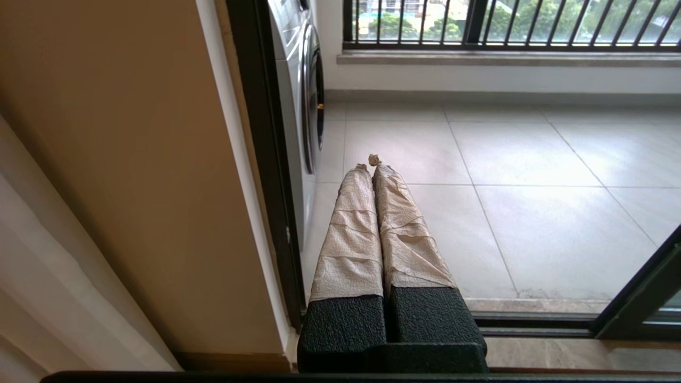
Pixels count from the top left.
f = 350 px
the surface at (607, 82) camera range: 205 cm
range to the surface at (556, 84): 207 cm
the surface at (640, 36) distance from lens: 202 cm
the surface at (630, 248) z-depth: 128 cm
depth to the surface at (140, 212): 55 cm
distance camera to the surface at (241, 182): 51 cm
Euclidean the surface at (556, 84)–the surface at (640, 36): 53 cm
